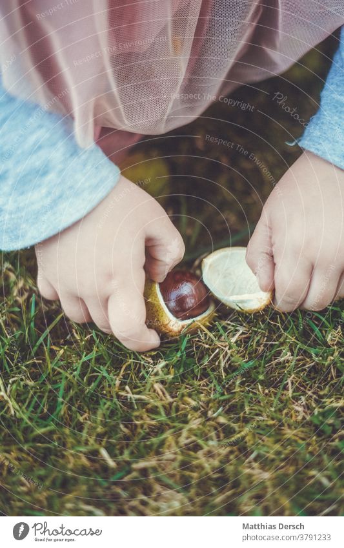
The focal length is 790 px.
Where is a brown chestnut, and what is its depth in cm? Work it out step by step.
Location: (184, 294)
Endpoints: (166, 275), (202, 313)
Apparent size = sqrt((202 - 166)^2 + (313 - 275)^2) = 52 px
Actual size ≈ 2.5 cm
Depth = focal length * actual size / apparent size = 790 * 2.5 / 52 = 38.0 cm
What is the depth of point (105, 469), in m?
0.369
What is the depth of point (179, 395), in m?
0.379
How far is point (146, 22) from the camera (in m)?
0.363
